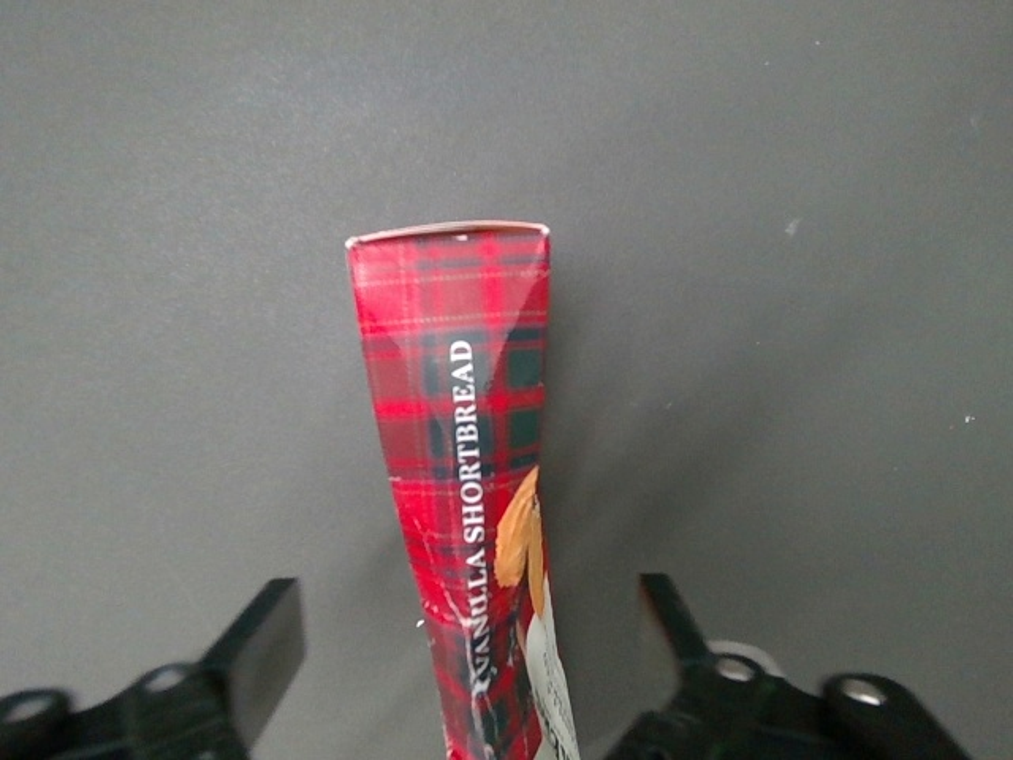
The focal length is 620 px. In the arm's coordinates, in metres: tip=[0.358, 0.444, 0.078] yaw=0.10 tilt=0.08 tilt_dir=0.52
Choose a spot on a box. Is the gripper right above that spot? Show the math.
Box: pixel (459, 410)
Spot straight below the gripper: (465, 585)
Error right in the picture ≈ -0.001 m
Error up in the picture ≈ 0.054 m
Picture right, in the arm's axes = (cos(yaw), sin(yaw)) = (cos(0.10), sin(0.10)) = (0.995, 0.100)
Picture up, in the arm's axes = (-sin(yaw), cos(yaw)) = (-0.100, 0.995)
Move = error right · picture right + error up · picture up = -0.001 · (0.995, 0.100) + 0.054 · (-0.100, 0.995) = (-0.006, 0.054) m
New position = tip + move = (0.358, 0.444) + (-0.006, 0.054) = (0.352, 0.498) m
Length of the move = √((-0.006)² + 0.054²) = 0.054 m
Lined up (within 0.02 m)? 0.054 ≥ 0.02, so no
